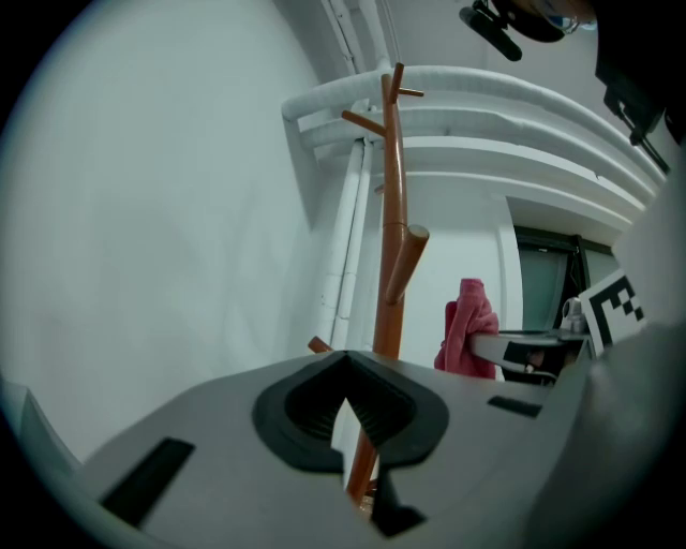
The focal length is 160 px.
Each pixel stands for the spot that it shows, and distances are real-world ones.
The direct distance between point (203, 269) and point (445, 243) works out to 93.4 cm.
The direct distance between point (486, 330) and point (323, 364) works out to 17.7 cm.
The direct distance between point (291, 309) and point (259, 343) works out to 23.3 cm.
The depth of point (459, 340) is 14.8 cm.
